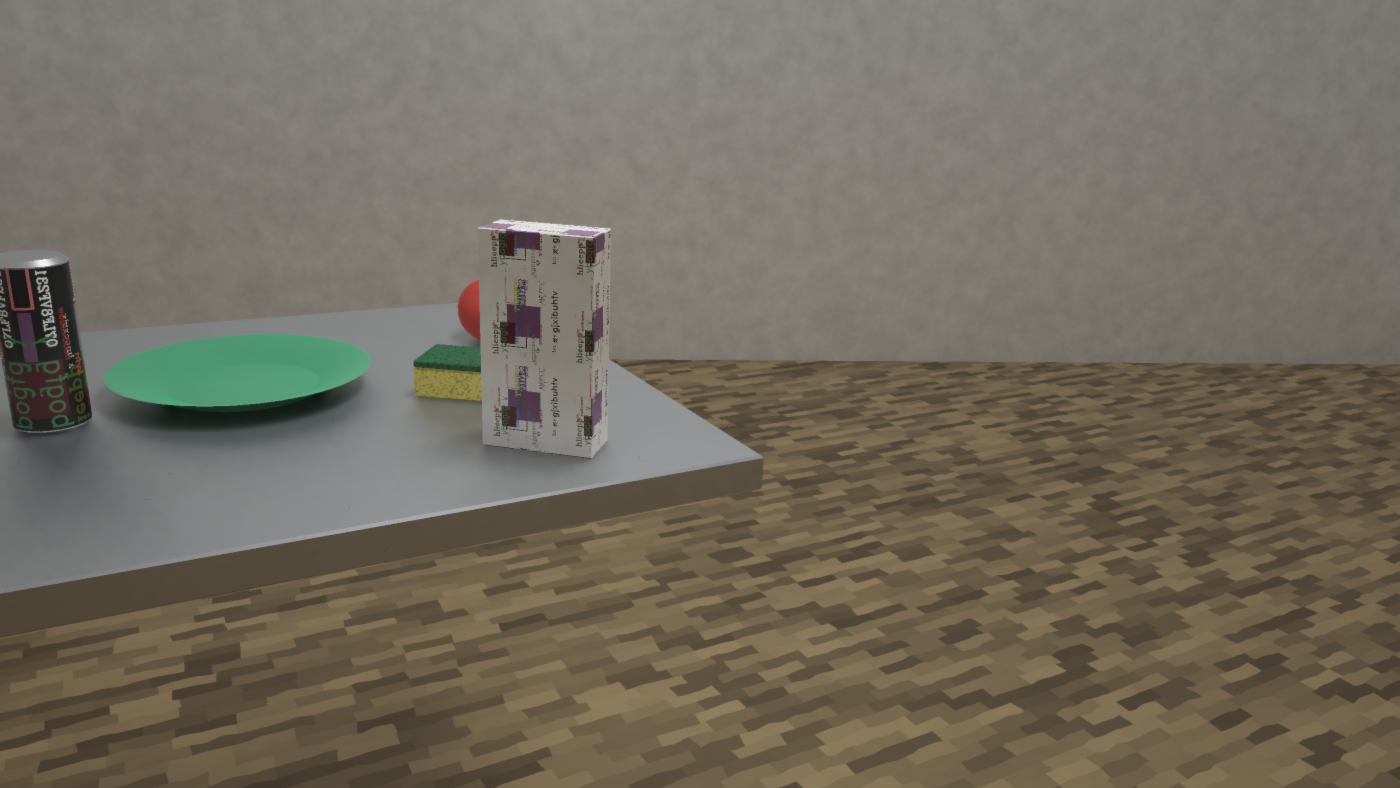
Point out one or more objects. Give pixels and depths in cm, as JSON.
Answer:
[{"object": "can", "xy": [41, 344], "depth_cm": 76.4}]

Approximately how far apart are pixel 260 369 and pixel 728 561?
1.38 metres

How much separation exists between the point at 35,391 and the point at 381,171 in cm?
264.1

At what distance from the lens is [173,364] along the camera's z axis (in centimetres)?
93.2

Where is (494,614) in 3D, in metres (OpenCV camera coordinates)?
(-0.386, 0.415, 1.944)

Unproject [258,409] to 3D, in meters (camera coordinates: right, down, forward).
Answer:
(-0.367, 0.013, 0.859)

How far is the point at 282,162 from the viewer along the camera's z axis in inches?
126.78

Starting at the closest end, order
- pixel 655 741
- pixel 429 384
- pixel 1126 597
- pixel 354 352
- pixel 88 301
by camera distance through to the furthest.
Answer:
pixel 429 384 < pixel 354 352 < pixel 655 741 < pixel 1126 597 < pixel 88 301

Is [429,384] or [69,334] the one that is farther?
[429,384]

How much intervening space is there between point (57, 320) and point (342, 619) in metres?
1.24

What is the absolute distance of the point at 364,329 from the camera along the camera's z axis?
1110mm

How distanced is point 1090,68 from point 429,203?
7.301 feet

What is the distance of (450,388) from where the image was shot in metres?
0.90

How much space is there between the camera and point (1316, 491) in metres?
2.71

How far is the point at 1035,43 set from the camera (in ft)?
11.15

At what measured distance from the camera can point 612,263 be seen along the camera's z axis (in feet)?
11.33

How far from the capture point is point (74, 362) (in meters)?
0.79

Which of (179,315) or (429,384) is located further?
(179,315)
